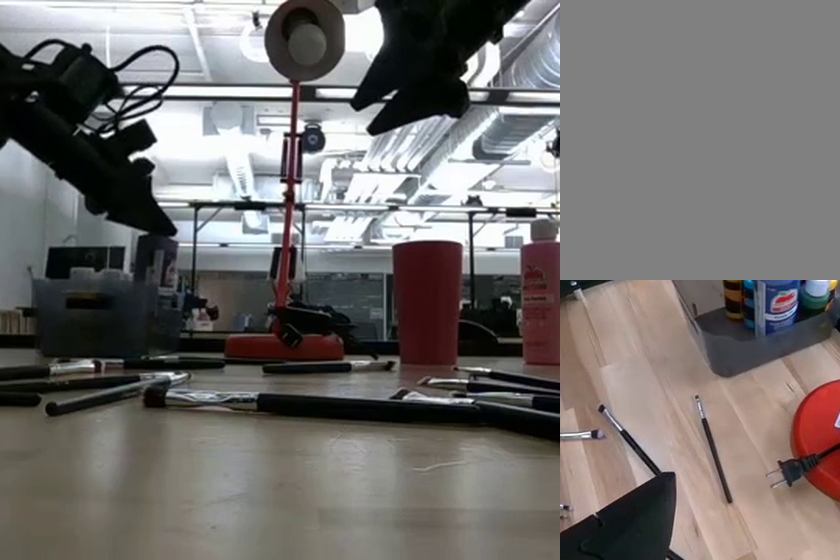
Q1. Work out whether the blue paint bottle near 776,287 or the spot at pixel 632,557 is the more distant one.
A1. the blue paint bottle near 776,287

Q2. What's the range from the camera to the spot at pixel 604,496? Roughly is fine.
A2. 369 millimetres

Q3. How far does the camera sit from the spot at pixel 798,292? Roughly is fine.
A3. 383 millimetres

Q4. what is distance of the spot at pixel 779,353 to the camera
Roughly is fine.
A4. 428 millimetres

Q5. farther from camera: the spot at pixel 796,324 or the spot at pixel 570,369?
A5. the spot at pixel 570,369

